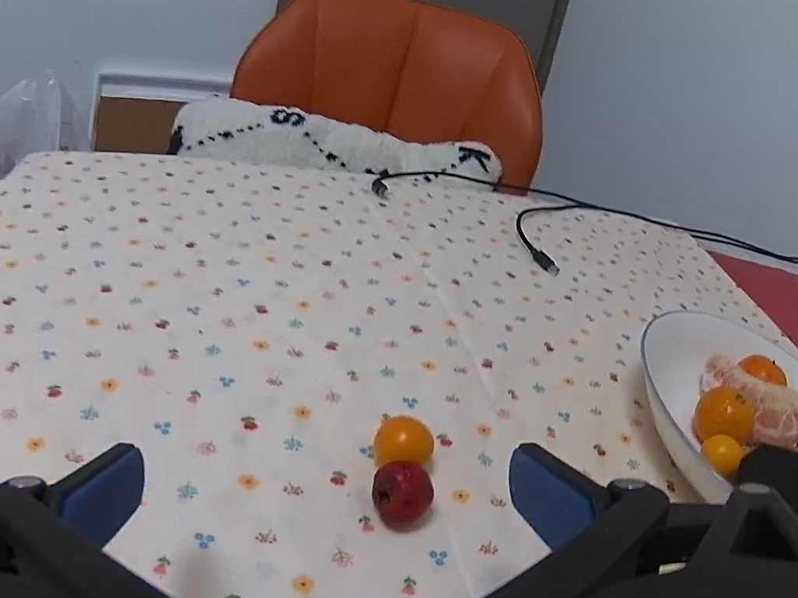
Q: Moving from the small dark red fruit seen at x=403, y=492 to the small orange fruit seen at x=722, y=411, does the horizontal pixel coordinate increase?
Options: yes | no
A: yes
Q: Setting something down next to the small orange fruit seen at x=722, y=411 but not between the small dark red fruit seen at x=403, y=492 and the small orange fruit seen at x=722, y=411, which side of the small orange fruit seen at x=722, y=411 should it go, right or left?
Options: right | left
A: right
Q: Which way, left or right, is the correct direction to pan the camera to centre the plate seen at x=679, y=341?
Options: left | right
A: right
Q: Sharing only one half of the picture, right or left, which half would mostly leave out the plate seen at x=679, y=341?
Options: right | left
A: left
